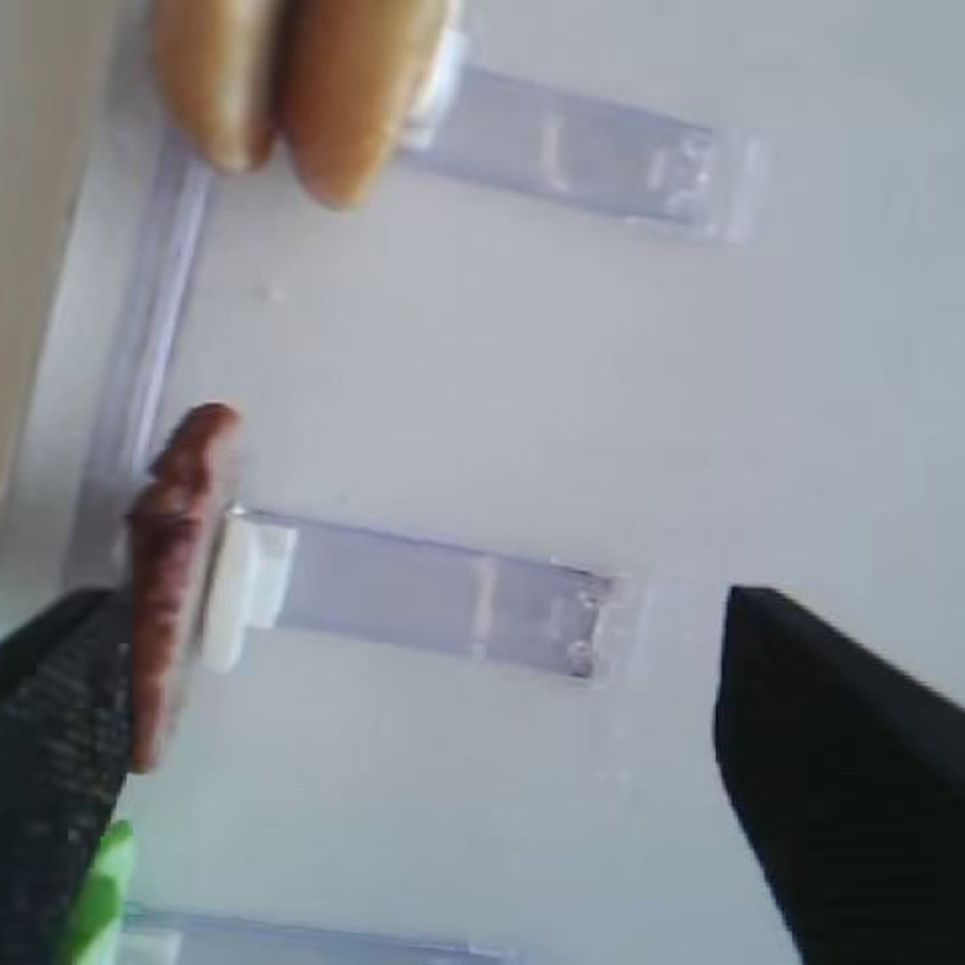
| remaining gripper advance to the spare meat patty seen at (171, 575) | 3.1 inches. |
